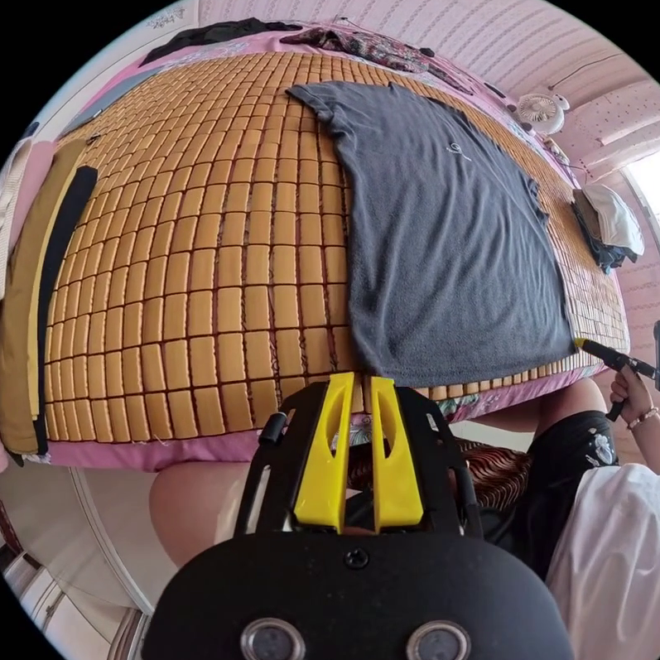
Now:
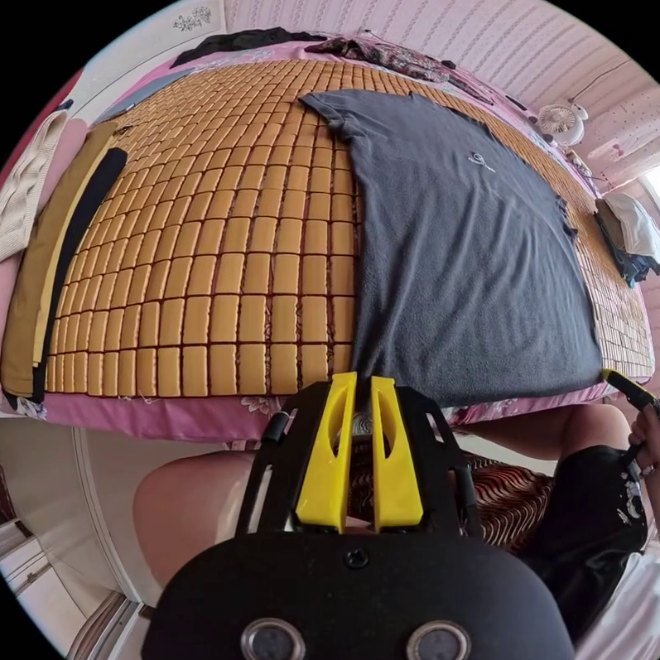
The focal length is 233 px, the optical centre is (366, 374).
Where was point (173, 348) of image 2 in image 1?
[183, 391]
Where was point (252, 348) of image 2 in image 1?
[262, 383]
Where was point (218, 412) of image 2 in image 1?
[235, 444]
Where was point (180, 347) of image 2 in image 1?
[191, 389]
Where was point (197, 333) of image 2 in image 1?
[205, 373]
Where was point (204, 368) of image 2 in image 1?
[219, 408]
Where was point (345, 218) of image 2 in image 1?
[337, 241]
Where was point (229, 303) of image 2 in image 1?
[233, 341]
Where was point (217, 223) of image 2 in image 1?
[207, 253]
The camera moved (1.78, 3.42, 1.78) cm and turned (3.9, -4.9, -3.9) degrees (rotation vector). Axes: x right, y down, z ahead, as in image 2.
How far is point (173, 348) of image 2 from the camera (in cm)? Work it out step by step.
In image 1: (183, 391)
Lens distortion: too large to triangulate
Estimated depth ≈ 14.2 cm
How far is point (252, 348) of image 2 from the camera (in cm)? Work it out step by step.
In image 1: (262, 383)
Lens distortion: too large to triangulate
Estimated depth ≈ 16.2 cm
